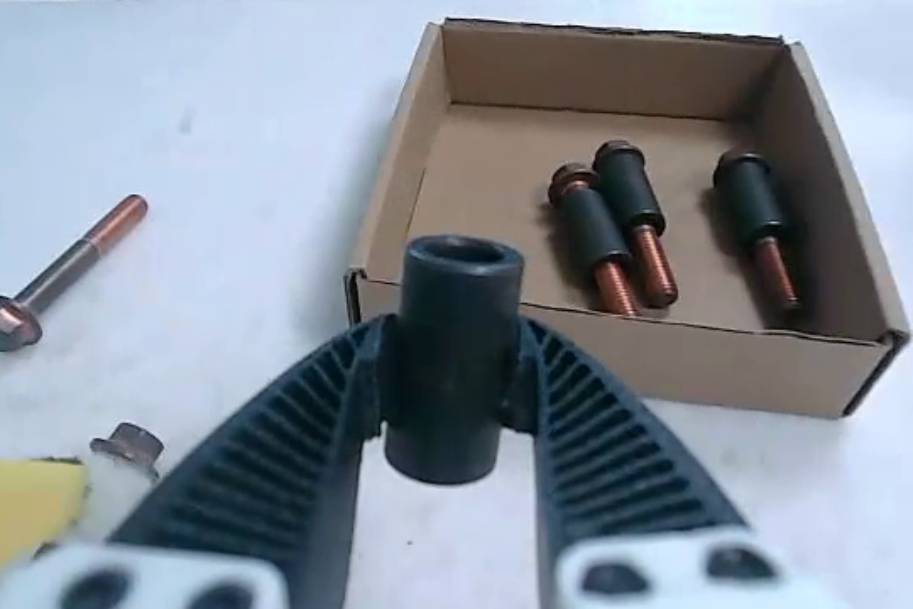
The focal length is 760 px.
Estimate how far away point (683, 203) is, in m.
0.301
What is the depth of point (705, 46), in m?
0.319
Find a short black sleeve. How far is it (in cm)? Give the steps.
Location: (453, 383)
Opposite edges: (458, 235), (458, 484)
Size in the image = 484 − 235 = 249 px
Real size ≈ 4.1 cm
Distance from the camera = focal length × real size / size in the image = 760 × 4.1 / 249 = 12.5 cm
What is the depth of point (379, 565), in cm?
19.9
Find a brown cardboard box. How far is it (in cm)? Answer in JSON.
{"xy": [636, 361], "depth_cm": 22.4}
